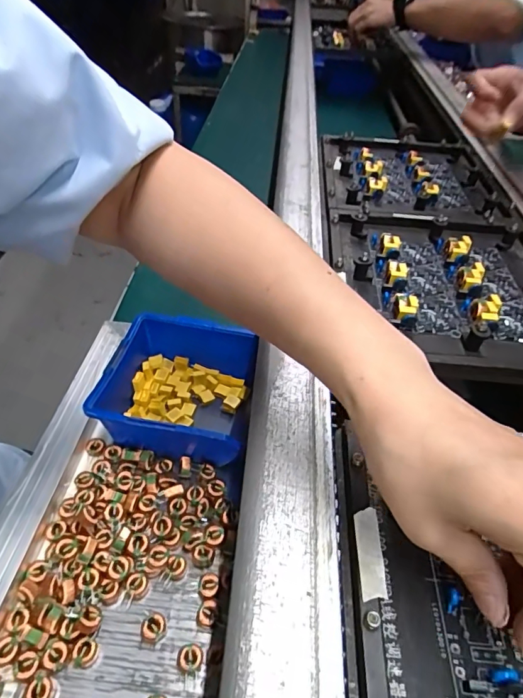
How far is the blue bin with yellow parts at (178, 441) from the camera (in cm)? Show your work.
Edges: (84, 403), (241, 483)
Actual span ≈ 15.1 cm
Apparent span = √((241 - 84)² + (483 - 403)²) = 176 px
Focal length ≈ 440 px
Distance = focal length · actual span / apparent span = 440 · 15.1 / 176 = 37.8 cm
